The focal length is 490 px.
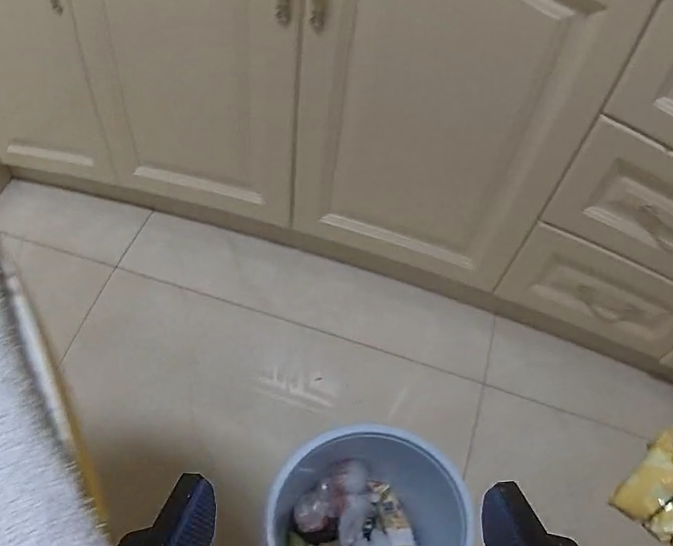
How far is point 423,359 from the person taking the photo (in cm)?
91.8

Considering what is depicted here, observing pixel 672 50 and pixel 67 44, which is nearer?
pixel 672 50

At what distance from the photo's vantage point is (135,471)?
745 mm

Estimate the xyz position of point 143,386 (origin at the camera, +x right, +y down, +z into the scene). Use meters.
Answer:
(-0.344, 0.191, 0.835)

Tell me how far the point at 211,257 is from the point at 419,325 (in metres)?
0.435

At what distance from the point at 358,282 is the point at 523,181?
1.343 ft

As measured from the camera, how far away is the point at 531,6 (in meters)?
0.489

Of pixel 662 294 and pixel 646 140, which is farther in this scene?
pixel 662 294

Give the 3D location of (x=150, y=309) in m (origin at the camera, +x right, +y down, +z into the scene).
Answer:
(-0.356, 0.062, 0.924)

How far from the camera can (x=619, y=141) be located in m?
0.577

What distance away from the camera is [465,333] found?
95.8 cm

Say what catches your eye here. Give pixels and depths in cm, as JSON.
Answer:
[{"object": "pale tiled floor", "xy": [201, 353], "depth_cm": 88.3}, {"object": "round pale-blue plastic waste bin", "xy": [446, 517], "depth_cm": 56.9}, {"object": "cream-panelled kitchen cabinets", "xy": [314, 64], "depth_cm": 65.5}]

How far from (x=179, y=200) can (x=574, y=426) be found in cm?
90.0

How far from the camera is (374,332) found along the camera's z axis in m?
0.939

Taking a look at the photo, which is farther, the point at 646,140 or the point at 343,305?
the point at 343,305

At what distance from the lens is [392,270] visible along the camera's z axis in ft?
3.216

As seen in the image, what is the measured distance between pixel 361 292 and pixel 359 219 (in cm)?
16.7

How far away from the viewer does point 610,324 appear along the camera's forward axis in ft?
2.813
